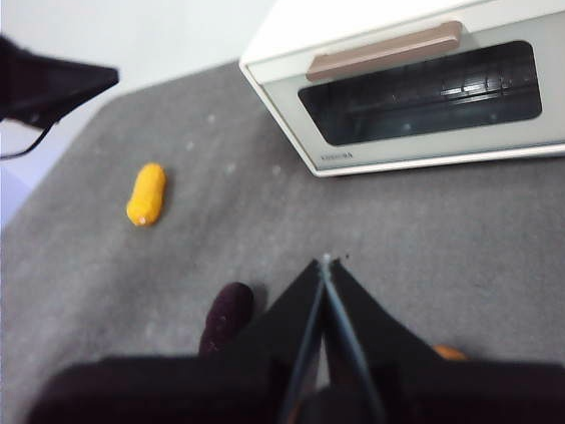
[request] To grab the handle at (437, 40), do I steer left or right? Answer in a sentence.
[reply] With respect to the fingers, the handle at (437, 40) is located on the right.
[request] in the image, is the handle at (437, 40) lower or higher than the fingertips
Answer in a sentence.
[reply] The handle at (437, 40) is higher in the image.
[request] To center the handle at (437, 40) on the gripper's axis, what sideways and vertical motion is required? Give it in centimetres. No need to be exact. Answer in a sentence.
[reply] To line the gripper up with the handle at (437, 40) in its own frame, it should move 8 centimeters right and 5 centimeters up.
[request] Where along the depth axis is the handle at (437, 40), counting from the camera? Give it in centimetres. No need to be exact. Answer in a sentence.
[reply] Along the camera's viewing axis, the handle at (437, 40) is 35 centimeters out.
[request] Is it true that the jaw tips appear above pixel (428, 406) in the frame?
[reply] Yes.
